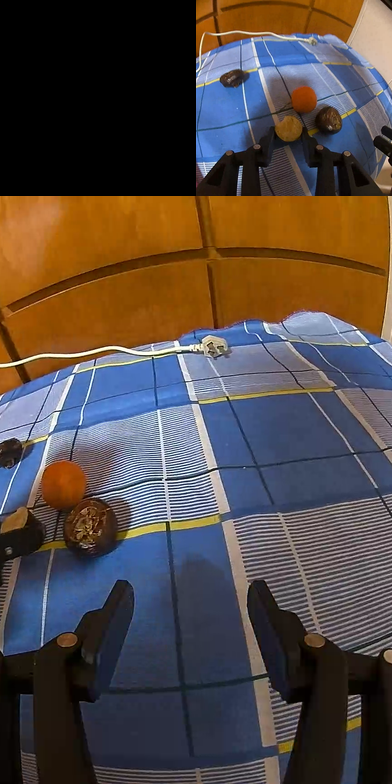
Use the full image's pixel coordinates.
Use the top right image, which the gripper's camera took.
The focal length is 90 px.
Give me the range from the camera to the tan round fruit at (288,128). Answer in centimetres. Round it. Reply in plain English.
In this image, the depth of the tan round fruit at (288,128) is roughly 10 centimetres.

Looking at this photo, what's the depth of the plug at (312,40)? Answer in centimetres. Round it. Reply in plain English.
Seen from the camera, the plug at (312,40) lies at a depth of 31 centimetres.

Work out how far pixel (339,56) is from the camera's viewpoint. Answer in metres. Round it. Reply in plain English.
Pixel (339,56) has a depth from the camera of 0.32 metres.

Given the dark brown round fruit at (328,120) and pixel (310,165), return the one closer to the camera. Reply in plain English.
In the comparison between the dark brown round fruit at (328,120) and pixel (310,165), the closer to the camera is pixel (310,165).

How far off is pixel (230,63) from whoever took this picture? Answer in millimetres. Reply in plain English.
The camera sees pixel (230,63) at a depth of 180 millimetres.

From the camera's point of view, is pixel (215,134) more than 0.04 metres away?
yes

